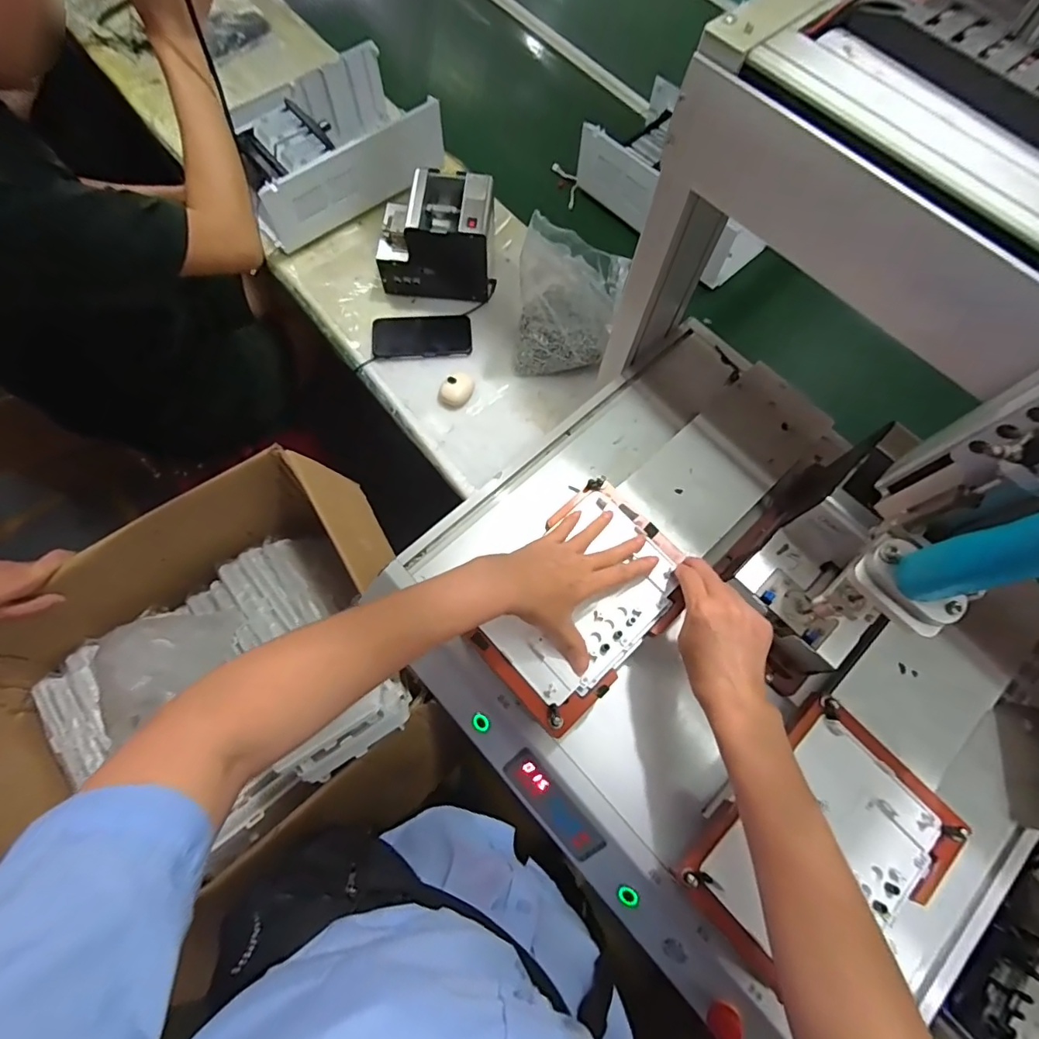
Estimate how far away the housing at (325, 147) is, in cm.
92.0
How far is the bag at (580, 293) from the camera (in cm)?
75.2
